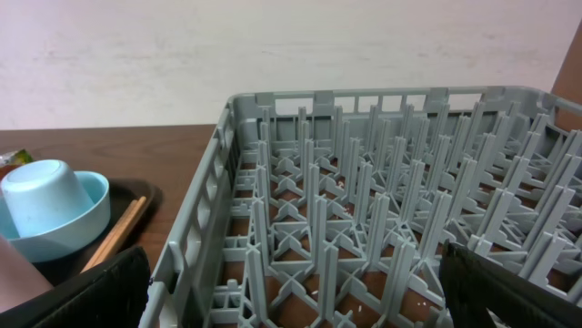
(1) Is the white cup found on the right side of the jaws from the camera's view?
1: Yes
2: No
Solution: 2
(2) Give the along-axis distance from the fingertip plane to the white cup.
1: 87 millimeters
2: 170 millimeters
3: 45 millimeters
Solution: 2
